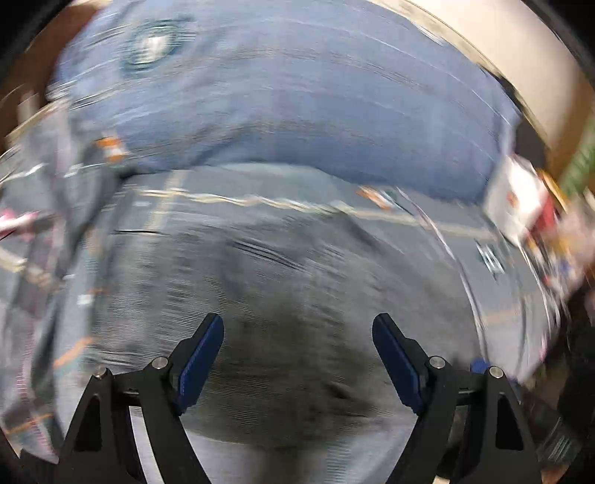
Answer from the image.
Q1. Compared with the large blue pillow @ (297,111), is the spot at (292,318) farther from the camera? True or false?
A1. false

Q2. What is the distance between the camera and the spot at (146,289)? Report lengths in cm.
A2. Estimated at 17.4 centimeters.

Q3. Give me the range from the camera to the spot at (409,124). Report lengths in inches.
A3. 15.9 inches, roughly.

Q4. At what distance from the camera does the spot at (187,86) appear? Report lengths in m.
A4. I'd say 0.291 meters.

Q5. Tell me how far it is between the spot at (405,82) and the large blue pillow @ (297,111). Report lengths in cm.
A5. Approximately 26.4 centimeters.

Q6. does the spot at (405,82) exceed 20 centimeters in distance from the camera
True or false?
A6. true

